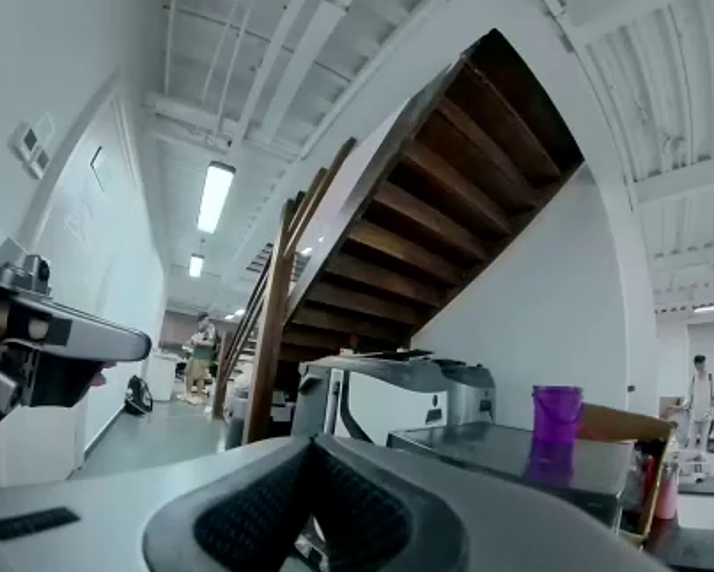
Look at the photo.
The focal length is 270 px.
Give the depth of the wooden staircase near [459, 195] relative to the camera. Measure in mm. 1609 mm
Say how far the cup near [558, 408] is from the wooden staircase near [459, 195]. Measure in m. 1.31 m
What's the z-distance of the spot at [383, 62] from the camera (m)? 1.11 m
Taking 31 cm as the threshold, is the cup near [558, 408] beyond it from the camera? yes
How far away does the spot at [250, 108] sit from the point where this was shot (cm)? 132 cm
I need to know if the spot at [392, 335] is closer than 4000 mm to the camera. yes
